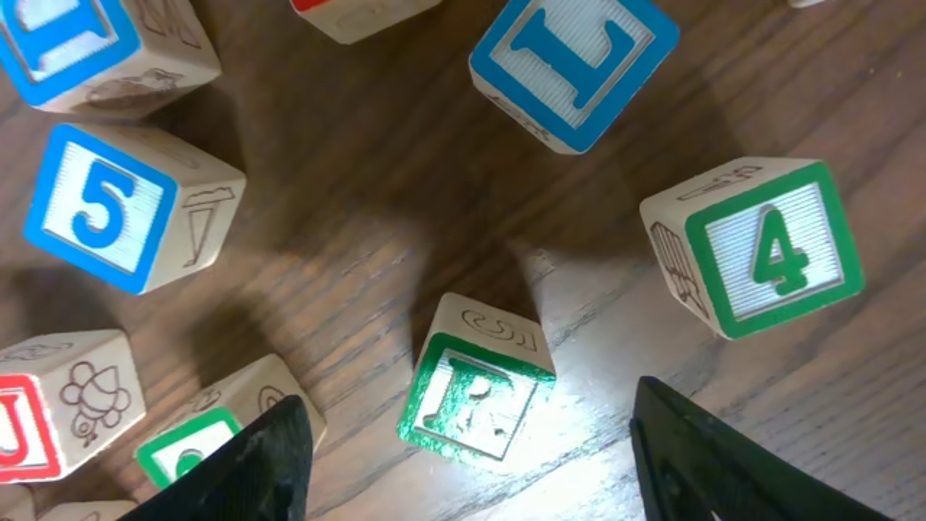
Exchanging the block seen at x=136, y=197 with the wooden cube seen at x=567, y=57, does the block seen at x=136, y=197 travel toward the image's right or left side? Answer: right
Would cropping away the left half of the photo leave the block seen at x=136, y=197 in it? Answer: no
If the robot must leave behind whichever item appears nearer the bottom of the photo, which of the block seen at x=136, y=197 or the wooden cube seen at x=567, y=57 does it take? Answer: the wooden cube
